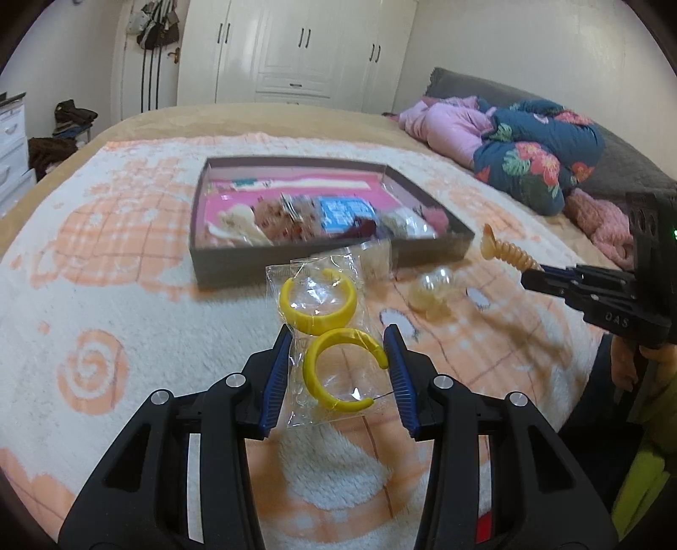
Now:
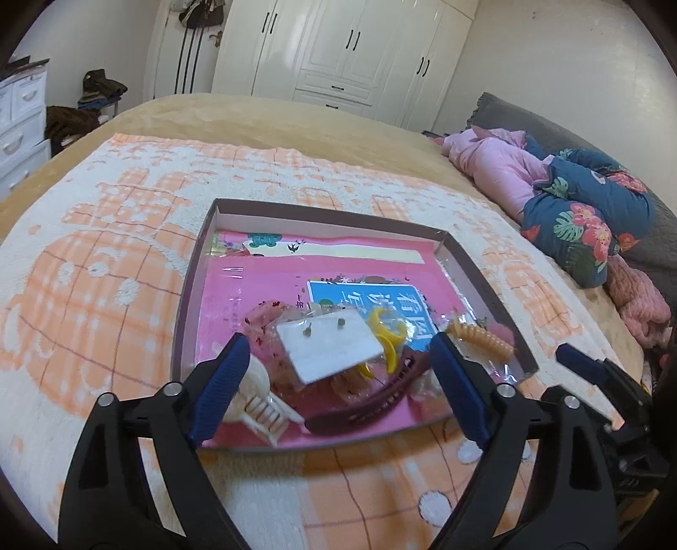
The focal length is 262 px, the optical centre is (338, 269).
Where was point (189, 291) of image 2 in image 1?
[199, 197]
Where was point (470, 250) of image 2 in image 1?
[414, 181]
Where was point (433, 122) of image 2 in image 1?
[391, 104]
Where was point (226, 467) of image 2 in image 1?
[224, 290]
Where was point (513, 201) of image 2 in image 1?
[463, 152]
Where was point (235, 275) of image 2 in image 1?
[228, 199]
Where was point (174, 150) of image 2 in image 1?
[163, 145]
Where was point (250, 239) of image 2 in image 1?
[234, 183]
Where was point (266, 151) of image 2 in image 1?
[238, 136]
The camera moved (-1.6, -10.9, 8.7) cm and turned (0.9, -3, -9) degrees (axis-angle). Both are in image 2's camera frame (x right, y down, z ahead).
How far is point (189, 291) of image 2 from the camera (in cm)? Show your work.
Same point in image 1: (199, 197)
Lens distortion: too large to triangulate
Depth: about 16.2 cm
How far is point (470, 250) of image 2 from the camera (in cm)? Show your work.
Same point in image 1: (414, 181)
Lens distortion: too large to triangulate
Depth: about 39.1 cm
